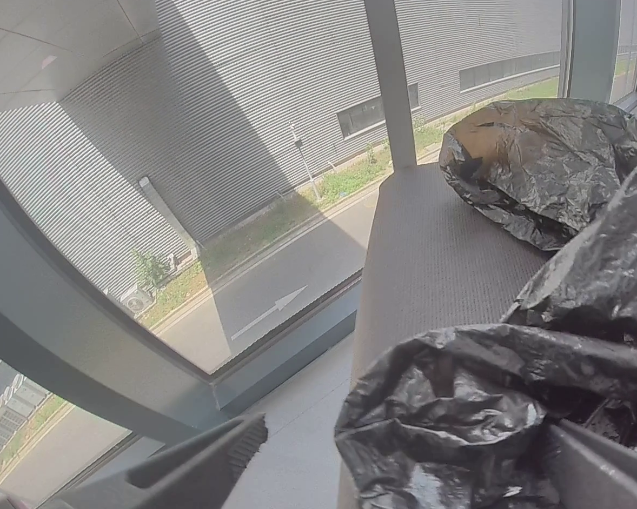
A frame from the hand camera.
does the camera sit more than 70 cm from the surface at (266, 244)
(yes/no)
No.

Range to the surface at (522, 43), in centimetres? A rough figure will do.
~54 cm.

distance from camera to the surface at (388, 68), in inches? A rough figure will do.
~9 in.

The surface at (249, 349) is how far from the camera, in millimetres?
~630 mm.

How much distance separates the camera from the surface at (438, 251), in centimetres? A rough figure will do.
~18 cm.

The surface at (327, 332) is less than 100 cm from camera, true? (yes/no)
Yes.

